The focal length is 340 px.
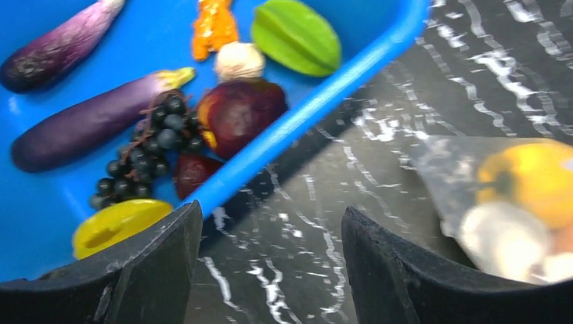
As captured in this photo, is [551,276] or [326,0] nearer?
[551,276]

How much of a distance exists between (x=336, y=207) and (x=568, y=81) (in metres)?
0.26

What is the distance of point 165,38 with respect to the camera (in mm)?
371

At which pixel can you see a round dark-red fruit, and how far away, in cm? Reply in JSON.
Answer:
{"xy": [242, 110], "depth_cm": 28.5}

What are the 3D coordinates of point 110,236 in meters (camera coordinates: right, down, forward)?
(-0.159, 0.068, 0.298)

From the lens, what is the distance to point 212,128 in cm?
29.0

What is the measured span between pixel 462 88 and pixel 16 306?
1.246 feet

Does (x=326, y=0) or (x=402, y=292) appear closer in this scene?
(x=402, y=292)

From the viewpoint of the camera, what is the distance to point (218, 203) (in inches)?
8.95

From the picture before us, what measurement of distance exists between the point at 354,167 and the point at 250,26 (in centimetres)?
18.6

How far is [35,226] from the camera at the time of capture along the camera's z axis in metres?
0.30

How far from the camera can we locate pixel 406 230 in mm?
334

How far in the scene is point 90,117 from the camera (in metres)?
0.33

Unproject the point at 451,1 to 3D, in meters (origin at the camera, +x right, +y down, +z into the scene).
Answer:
(0.169, -0.166, 0.355)

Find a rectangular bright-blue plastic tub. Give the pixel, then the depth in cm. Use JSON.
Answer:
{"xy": [355, 65], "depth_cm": 22.7}

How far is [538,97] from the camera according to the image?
338 mm

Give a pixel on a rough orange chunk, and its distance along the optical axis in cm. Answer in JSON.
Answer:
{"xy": [214, 19], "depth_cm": 35.2}

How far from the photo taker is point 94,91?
1.217ft

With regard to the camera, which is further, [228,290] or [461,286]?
[228,290]

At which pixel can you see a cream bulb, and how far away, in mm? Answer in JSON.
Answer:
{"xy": [239, 59], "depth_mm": 320}

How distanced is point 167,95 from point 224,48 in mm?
73

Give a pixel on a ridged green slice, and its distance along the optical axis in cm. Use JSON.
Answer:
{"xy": [297, 35], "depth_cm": 30.9}
